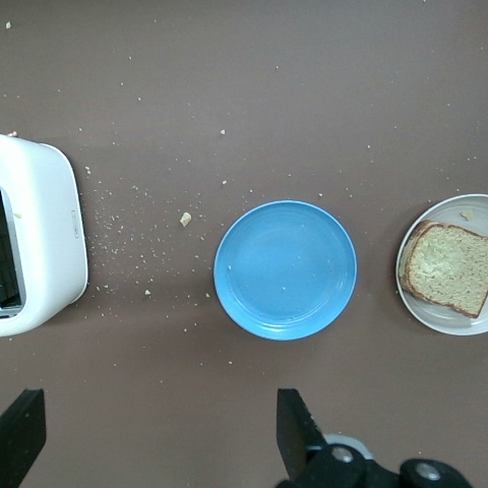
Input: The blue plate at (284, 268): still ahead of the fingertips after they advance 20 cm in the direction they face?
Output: yes
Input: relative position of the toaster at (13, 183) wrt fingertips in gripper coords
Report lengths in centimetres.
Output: Reaching the toaster at (13, 183) means the fingers travel 17.0 cm to the left, 10.8 cm up and 25.2 cm forward.
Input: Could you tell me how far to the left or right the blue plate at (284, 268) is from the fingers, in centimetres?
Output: The horizontal offset in the image from the tool tip to the blue plate at (284, 268) is 14.8 cm to the right.
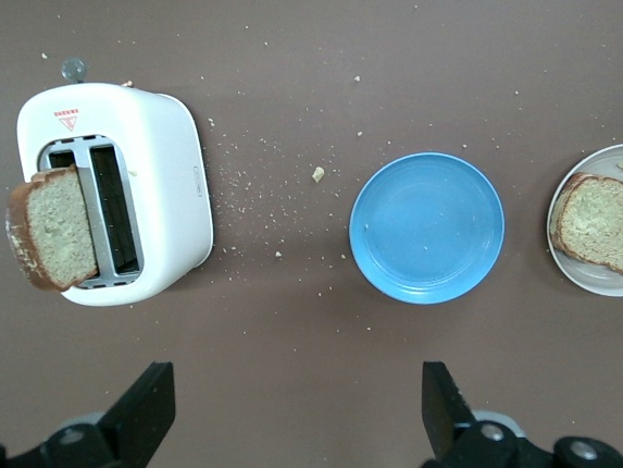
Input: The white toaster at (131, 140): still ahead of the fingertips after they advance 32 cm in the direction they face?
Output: no
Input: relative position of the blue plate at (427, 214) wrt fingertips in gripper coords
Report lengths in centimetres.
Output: Reaching the blue plate at (427, 214) means the fingers travel 14.2 cm to the right, 2.4 cm up and 39.2 cm forward.
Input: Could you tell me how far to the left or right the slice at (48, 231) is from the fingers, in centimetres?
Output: The horizontal offset in the image from the tool tip to the slice at (48, 231) is 23.1 cm to the left.
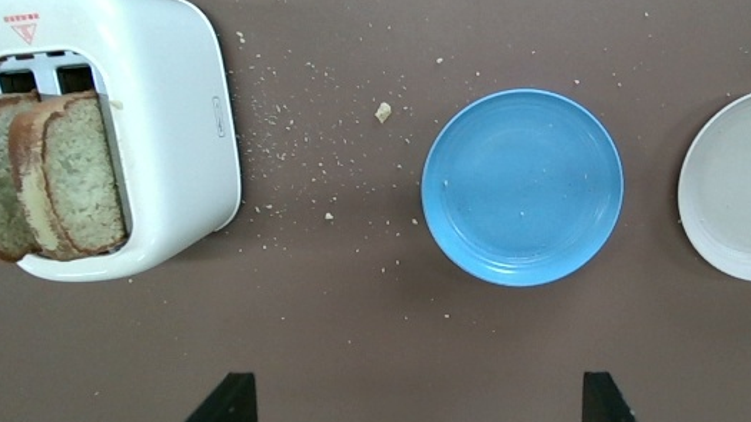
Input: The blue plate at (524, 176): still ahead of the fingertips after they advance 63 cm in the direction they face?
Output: no
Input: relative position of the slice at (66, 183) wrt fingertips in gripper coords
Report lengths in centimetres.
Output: Reaching the slice at (66, 183) means the fingers travel 24.0 cm to the left, 4.0 cm up and 19.1 cm forward.
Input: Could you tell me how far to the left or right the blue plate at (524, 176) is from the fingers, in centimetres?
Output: The horizontal offset in the image from the tool tip to the blue plate at (524, 176) is 7.7 cm to the right.
